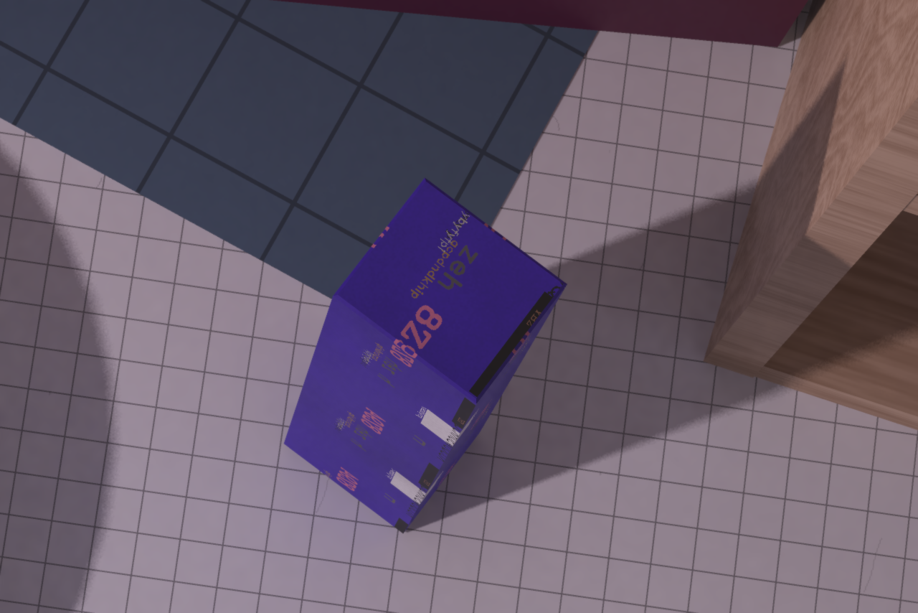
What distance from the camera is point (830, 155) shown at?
1002mm

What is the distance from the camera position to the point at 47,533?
112.1cm

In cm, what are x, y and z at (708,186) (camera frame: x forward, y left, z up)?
(116.3, -7.3, 3.5)

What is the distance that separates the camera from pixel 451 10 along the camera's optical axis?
3.804 feet

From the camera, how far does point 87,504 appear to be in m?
1.124

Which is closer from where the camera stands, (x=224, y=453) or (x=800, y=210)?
(x=800, y=210)

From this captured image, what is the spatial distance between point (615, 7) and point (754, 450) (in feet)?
0.442

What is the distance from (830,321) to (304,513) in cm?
16.2

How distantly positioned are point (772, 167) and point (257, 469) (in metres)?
0.172

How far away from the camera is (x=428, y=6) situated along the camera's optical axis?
3.795 feet

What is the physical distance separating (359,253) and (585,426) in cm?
8.3

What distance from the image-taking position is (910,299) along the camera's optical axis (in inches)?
45.13

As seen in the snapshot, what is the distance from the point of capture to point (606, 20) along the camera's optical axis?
115.9 centimetres

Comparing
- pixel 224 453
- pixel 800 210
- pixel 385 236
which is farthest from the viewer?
pixel 224 453

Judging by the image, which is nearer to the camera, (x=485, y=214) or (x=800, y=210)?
(x=800, y=210)

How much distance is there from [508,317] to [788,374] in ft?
0.688

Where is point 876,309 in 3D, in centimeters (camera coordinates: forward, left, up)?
(114.5, -12.1, -0.1)

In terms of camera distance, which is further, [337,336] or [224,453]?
[224,453]

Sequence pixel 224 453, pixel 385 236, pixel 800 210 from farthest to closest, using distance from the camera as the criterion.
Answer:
pixel 224 453, pixel 800 210, pixel 385 236

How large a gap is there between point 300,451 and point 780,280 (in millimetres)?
161

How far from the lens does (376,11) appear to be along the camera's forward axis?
1164mm

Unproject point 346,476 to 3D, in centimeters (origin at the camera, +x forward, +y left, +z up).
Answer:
(111.5, 3.2, -4.8)

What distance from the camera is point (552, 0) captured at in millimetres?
1143
